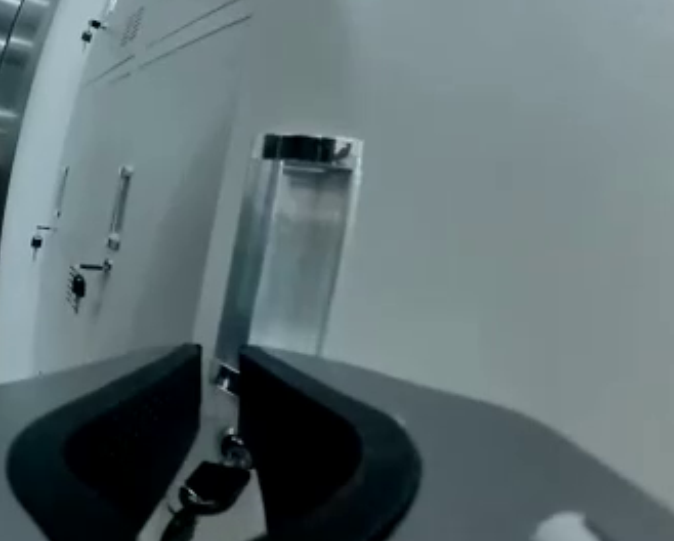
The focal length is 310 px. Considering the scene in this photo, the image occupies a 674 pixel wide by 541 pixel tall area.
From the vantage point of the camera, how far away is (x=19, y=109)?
0.341 m

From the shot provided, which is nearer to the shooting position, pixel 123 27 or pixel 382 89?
pixel 382 89

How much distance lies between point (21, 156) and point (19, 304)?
347 millimetres

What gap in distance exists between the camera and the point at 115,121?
324 mm

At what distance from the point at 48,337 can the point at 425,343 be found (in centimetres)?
65.9

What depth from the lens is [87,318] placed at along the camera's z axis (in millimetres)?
349

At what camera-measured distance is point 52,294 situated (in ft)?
1.416

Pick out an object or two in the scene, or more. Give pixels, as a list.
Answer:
- key [212, 480]

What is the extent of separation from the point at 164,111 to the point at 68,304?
1.203 ft

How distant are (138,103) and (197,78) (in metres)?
0.128

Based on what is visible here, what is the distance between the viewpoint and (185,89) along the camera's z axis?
0.247 metres

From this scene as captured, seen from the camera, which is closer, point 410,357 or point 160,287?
point 410,357

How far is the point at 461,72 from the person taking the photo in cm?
14.5

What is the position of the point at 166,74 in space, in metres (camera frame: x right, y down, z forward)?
(-0.181, -0.219, 0.263)

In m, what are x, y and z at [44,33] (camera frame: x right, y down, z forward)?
(-0.586, -0.485, 0.321)

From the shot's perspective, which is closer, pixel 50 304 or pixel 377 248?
pixel 377 248

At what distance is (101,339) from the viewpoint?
323 millimetres

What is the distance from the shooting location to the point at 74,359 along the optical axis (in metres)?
0.369
